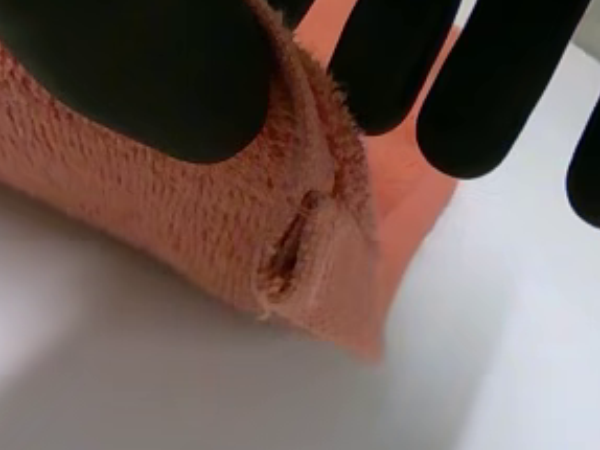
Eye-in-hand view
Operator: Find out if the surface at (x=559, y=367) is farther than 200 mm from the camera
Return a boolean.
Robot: True
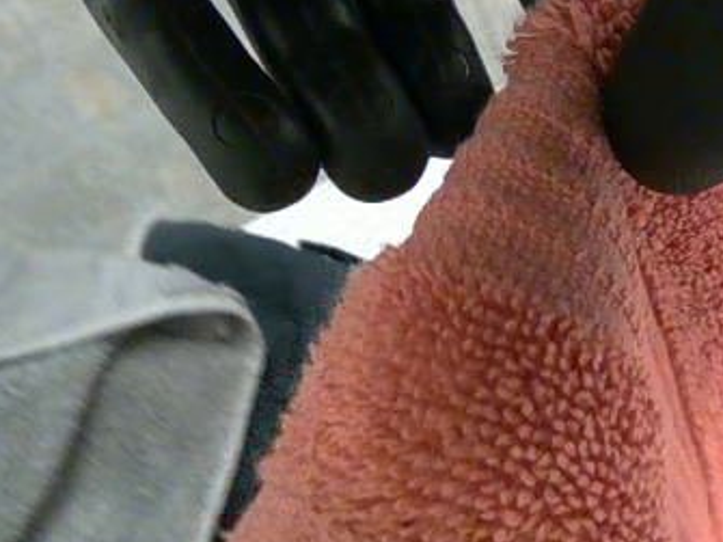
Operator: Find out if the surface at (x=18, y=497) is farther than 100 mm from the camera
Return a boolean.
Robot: True
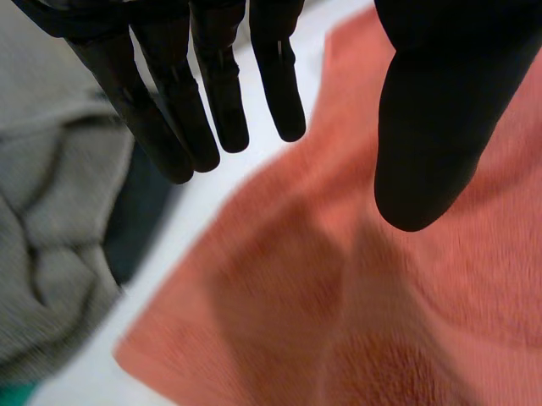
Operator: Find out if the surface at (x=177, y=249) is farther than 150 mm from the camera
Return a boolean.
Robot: True
